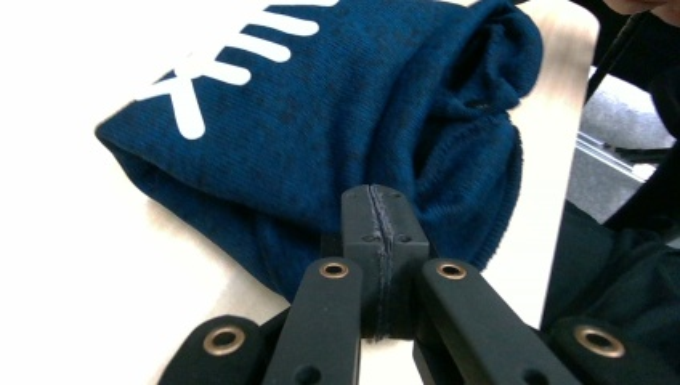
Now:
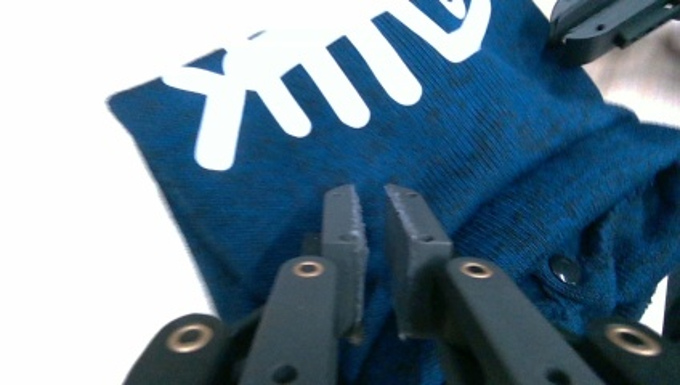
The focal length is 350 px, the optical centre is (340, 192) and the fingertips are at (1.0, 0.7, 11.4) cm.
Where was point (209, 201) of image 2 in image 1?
[206, 160]
